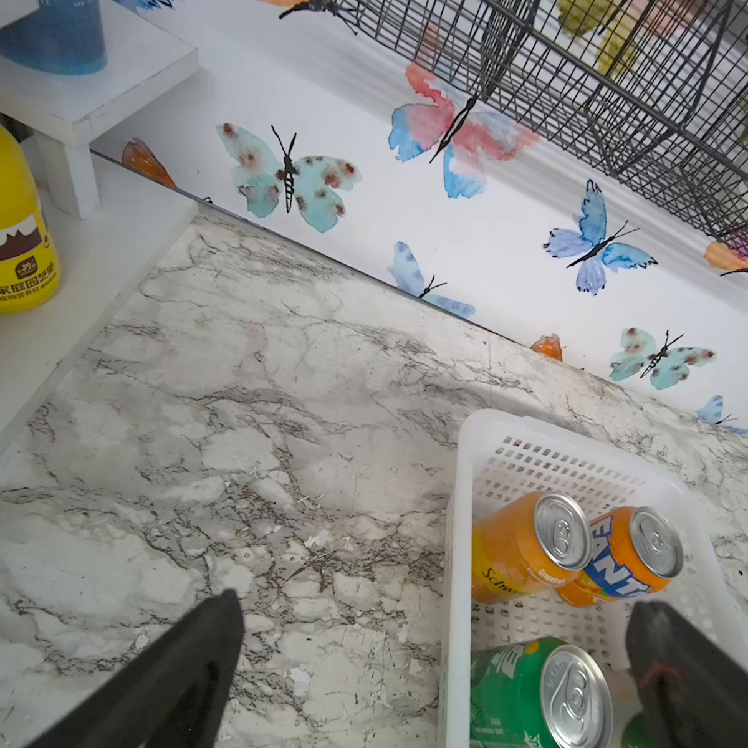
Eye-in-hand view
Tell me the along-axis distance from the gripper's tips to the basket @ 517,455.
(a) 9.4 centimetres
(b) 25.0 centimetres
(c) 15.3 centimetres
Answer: b
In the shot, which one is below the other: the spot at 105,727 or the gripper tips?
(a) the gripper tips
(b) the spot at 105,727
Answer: b
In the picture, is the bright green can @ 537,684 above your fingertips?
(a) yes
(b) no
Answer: b
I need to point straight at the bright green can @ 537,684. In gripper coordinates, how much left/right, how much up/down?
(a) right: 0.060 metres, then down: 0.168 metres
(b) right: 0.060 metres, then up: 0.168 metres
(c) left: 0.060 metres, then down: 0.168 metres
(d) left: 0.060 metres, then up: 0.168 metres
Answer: a
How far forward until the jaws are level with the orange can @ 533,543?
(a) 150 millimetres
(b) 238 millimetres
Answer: a
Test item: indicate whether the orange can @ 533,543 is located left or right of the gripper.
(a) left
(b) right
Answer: b
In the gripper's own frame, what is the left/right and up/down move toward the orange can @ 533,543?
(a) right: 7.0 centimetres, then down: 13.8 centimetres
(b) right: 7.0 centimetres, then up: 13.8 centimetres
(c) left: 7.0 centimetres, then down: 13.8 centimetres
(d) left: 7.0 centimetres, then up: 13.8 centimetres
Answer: a
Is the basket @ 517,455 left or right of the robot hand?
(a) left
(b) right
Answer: b
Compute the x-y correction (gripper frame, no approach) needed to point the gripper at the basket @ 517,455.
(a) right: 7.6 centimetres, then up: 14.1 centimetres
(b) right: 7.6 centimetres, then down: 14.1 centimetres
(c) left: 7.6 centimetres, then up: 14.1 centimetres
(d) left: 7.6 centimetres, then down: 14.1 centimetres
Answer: b
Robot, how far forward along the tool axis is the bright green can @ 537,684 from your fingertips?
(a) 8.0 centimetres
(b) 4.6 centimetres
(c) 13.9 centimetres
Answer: a
